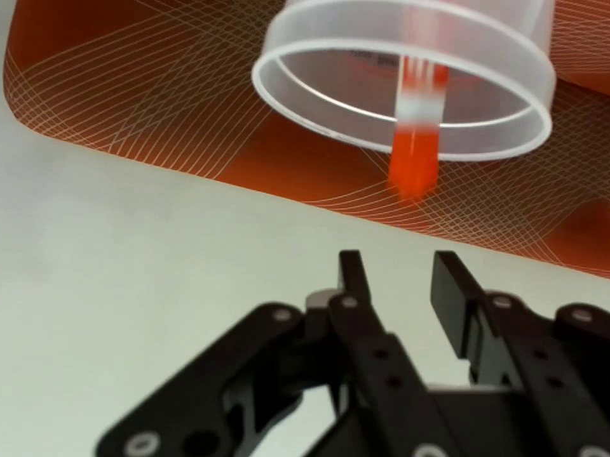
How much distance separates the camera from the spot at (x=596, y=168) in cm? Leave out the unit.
89.2
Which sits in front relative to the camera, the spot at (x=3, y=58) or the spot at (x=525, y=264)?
spot at (x=3, y=58)
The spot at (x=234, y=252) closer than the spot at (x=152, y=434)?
No
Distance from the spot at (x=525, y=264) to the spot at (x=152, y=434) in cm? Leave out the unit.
111.1
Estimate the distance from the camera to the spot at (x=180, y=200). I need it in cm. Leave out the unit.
93.8
